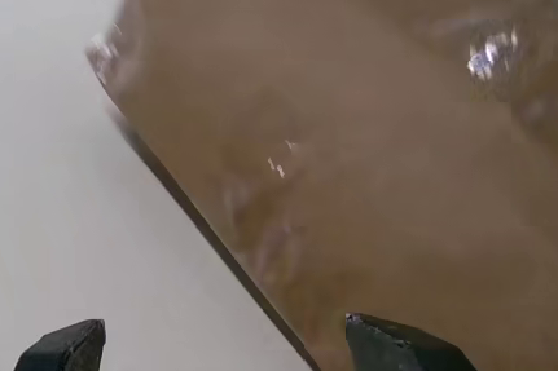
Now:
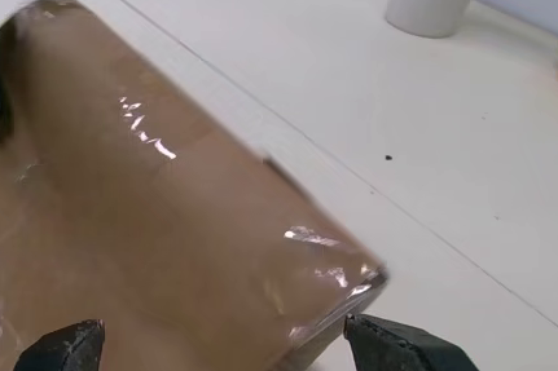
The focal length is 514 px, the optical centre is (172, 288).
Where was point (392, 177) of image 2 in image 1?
out of view
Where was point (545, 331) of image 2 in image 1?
out of view
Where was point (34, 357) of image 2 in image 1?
on the gripper
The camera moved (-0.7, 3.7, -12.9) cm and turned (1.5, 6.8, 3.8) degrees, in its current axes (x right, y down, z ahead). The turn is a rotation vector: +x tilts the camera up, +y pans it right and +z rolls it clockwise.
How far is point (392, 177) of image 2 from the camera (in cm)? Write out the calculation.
Match in image 1: out of view, so can't triangulate
Depth ≈ 34.4 cm
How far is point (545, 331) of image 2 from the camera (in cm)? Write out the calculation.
Match in image 1: out of view, so can't triangulate
Depth ≈ 26.8 cm
